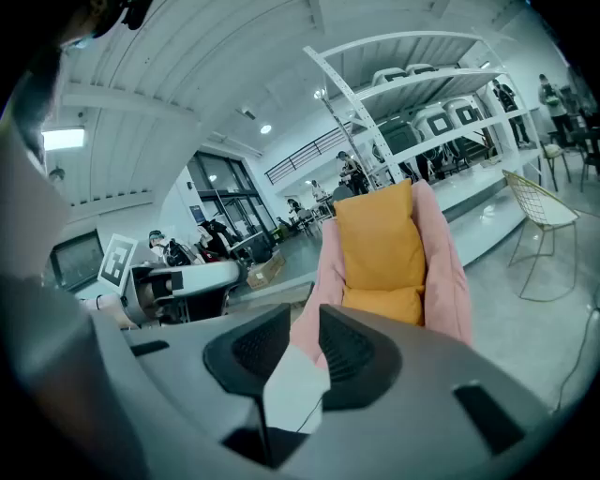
The spot at <388, 128> is at a depth of 0.72m.
Along the camera's viewing axis, the spot at <296, 159> is 6.43m out.
The camera is separated from the spot at <203, 174> by 3.93m.
The depth gap between the spot at <383, 193> and the farther spot at <337, 194> is 1.98m.
The distance from the camera to the spot at <307, 164> is 6.35m.
Along the camera's viewing axis, the spot at <325, 146> is 5.89m out.
